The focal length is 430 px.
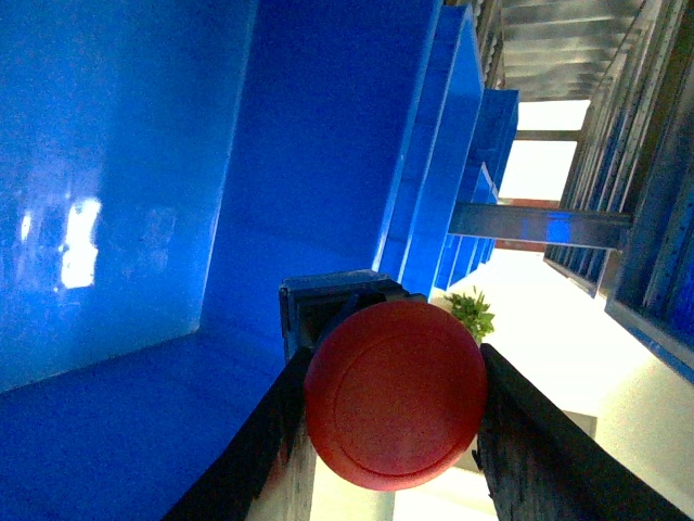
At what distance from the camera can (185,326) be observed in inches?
15.60

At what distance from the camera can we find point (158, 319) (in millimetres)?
365

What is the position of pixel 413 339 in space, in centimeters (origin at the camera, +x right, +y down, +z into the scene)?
(1.3, 1.3, 8.2)

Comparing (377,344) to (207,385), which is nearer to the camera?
(377,344)

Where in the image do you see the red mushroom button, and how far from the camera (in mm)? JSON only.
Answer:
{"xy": [395, 393], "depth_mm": 82}

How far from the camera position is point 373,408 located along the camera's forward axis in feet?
0.267

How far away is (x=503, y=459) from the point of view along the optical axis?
7.7cm

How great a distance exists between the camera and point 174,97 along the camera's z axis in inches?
13.02

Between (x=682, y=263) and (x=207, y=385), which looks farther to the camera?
(x=682, y=263)

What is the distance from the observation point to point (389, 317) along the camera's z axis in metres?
0.083

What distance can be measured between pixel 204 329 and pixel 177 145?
17.1 cm

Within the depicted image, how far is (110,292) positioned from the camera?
1.031 ft

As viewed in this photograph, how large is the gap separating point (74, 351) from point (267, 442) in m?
0.286

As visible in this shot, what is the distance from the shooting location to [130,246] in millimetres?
324

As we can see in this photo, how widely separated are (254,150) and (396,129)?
132 mm

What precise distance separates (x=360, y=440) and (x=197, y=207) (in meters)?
0.338

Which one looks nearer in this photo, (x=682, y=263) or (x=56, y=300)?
(x=56, y=300)

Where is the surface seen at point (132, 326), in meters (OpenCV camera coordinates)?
(-0.169, 0.046, 0.341)
